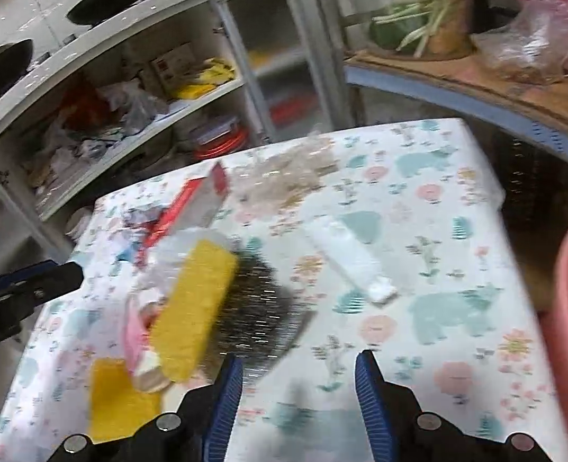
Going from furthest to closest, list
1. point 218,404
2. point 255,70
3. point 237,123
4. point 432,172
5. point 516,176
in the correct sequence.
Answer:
point 237,123 > point 255,70 > point 516,176 > point 432,172 > point 218,404

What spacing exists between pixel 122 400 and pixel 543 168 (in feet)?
2.55

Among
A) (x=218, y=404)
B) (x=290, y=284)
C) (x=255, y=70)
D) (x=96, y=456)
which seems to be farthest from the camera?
(x=255, y=70)

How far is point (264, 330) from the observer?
0.19 metres

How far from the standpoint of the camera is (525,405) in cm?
12.2

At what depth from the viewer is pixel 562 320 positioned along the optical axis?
0.460 ft

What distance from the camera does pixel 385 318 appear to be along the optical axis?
0.660 ft

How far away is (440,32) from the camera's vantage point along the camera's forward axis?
0.38 metres

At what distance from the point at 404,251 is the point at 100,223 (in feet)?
1.37

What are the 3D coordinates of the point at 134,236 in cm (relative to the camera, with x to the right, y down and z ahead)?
(-13.8, 0.1, 28.1)

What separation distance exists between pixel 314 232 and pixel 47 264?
22.5 cm

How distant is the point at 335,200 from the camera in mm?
300

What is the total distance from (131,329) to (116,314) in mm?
93

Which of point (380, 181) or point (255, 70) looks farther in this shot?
point (255, 70)

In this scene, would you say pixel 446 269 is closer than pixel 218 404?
No

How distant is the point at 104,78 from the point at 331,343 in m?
1.27

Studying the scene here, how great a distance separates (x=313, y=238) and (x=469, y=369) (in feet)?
0.51

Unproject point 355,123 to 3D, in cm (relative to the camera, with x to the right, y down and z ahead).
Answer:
(13.9, -21.8, 61.8)

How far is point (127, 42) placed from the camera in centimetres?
90.2

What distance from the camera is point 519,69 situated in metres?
0.29

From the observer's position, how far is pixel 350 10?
456 millimetres

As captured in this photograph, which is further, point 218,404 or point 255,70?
point 255,70

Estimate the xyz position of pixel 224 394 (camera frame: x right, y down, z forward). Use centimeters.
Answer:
(-1.8, 4.9, 8.8)
